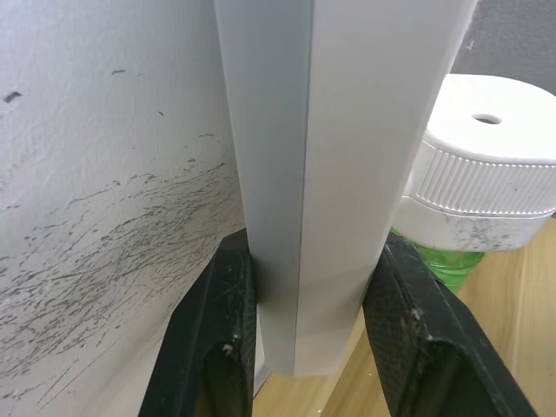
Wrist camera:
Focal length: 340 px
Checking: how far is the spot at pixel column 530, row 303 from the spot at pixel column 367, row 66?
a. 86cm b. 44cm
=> b.
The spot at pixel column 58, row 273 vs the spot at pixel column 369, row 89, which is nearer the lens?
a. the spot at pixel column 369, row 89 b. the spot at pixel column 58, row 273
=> a.
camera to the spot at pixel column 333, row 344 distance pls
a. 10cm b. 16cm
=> a.
